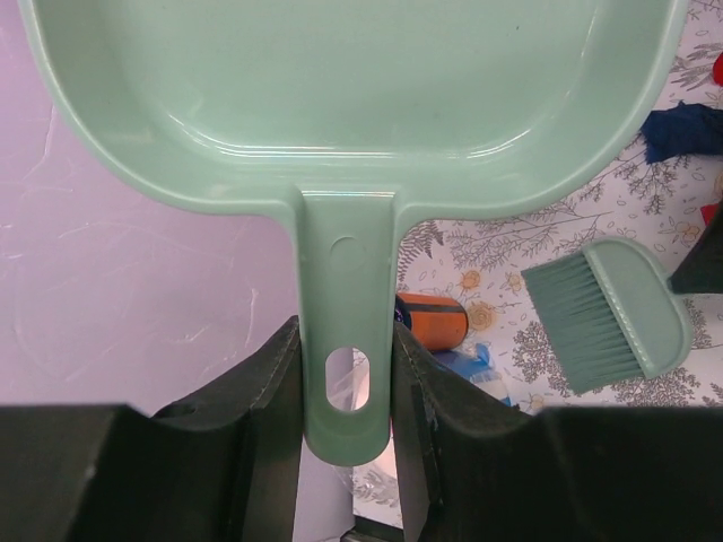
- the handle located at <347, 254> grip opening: 24 mm
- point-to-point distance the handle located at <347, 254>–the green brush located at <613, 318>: 360 mm
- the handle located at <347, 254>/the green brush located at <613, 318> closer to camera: The handle
